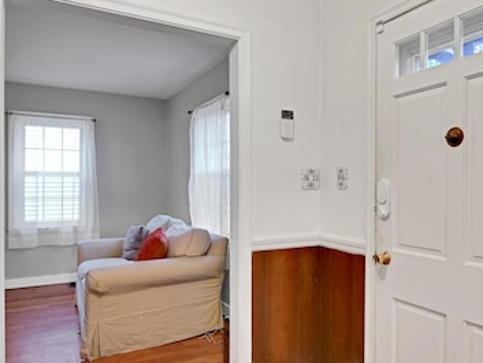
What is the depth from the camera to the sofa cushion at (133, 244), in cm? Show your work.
Opposite edges: (140, 225), (125, 259)
Real span across the view ≈ 38.2 cm
Apparent span = √((140 − 125)² + (259 − 225)²) = 37 px
Focal length ≈ 400 px
Distance = focal length × real span / apparent span = 400 × 38.2 / 37 = 413.0 cm
